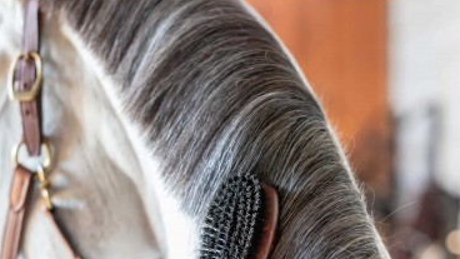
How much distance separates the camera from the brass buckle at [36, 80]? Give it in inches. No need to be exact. I'd say 49 inches.
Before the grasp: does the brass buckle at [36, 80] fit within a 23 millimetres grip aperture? No
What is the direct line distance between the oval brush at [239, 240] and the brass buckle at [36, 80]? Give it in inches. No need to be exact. Close to 14 inches.
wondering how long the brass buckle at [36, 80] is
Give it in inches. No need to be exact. Looks like 2 inches.
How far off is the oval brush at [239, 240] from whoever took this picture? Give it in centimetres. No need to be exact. It's 100 centimetres away.
